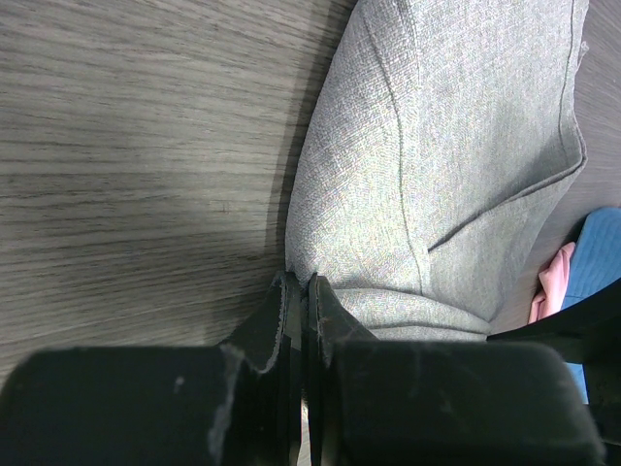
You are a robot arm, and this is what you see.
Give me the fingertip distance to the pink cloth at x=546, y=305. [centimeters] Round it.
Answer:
32 cm.
